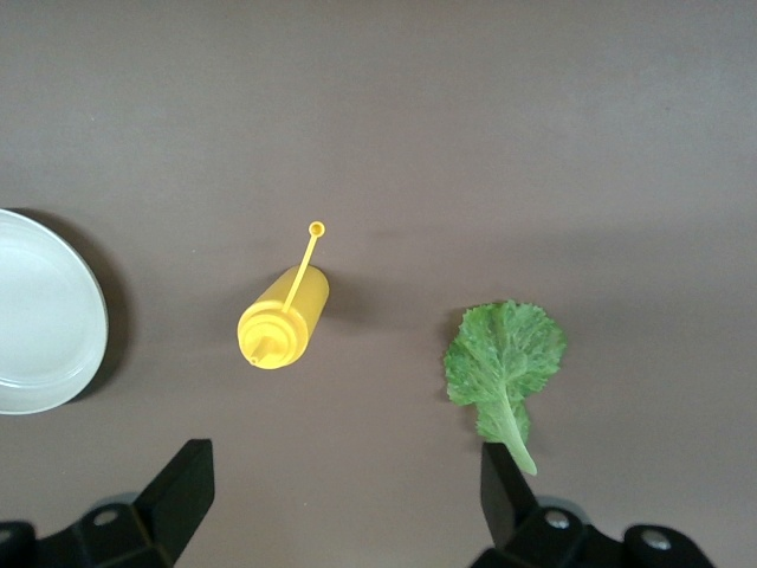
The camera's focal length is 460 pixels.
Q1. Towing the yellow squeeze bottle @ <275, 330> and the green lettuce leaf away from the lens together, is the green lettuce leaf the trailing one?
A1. no

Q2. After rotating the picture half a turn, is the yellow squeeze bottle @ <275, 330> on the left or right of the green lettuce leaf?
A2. right

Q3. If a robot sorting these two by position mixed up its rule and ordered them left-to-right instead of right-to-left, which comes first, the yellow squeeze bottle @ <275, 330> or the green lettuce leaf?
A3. the yellow squeeze bottle

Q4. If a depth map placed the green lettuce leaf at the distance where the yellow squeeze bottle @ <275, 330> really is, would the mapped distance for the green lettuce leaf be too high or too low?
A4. too low

